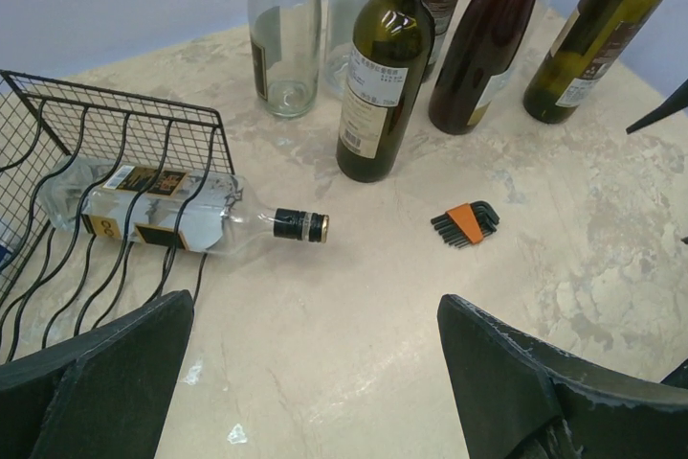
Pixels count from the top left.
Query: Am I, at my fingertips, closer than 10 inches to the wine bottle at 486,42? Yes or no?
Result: no
